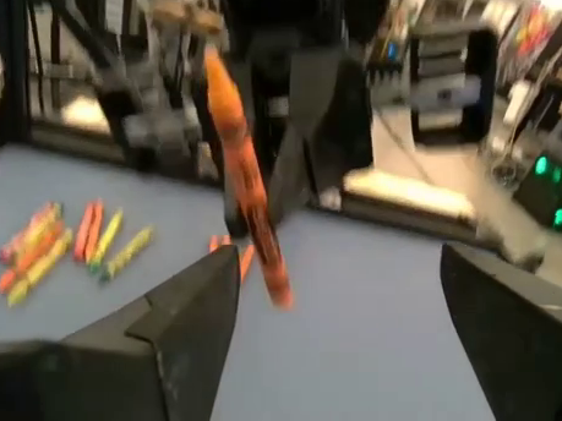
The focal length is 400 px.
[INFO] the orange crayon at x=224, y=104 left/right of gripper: left
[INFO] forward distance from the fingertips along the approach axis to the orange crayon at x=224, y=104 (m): 0.007
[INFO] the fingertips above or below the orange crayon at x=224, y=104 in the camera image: below
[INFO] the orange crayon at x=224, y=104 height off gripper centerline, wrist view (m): up: 0.042
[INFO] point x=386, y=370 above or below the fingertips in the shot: below
